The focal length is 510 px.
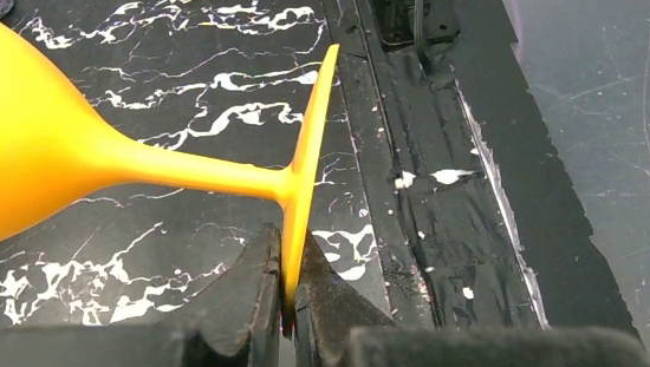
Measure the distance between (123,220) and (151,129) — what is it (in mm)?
85

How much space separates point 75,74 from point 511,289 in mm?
416

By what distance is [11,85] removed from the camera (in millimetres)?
117

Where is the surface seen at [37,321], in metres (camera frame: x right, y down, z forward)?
(-0.208, 0.100, 0.356)

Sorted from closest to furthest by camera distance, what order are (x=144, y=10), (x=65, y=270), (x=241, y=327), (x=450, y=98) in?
1. (x=241, y=327)
2. (x=65, y=270)
3. (x=450, y=98)
4. (x=144, y=10)

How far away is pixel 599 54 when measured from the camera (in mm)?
436

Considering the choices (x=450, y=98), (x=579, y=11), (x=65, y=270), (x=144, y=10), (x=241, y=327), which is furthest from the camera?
(x=144, y=10)

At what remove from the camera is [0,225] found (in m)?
0.128

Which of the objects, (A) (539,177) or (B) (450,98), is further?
(B) (450,98)

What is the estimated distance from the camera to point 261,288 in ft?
0.312

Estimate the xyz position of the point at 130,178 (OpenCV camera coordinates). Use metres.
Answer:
(-0.052, -0.001, 0.133)

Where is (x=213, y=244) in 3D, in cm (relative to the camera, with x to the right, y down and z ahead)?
(-8.3, 4.6, 37.6)

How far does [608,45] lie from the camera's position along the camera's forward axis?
0.441 m

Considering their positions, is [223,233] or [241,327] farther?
[223,233]

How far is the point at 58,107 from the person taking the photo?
0.124m

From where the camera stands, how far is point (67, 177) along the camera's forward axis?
0.128 meters

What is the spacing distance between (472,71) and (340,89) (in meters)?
0.111

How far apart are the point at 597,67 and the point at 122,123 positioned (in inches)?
15.86

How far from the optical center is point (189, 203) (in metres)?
0.393

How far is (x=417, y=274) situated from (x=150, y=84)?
285 millimetres

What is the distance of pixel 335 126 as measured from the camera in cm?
42.0

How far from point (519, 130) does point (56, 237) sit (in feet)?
1.215

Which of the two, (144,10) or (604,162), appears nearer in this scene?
(604,162)
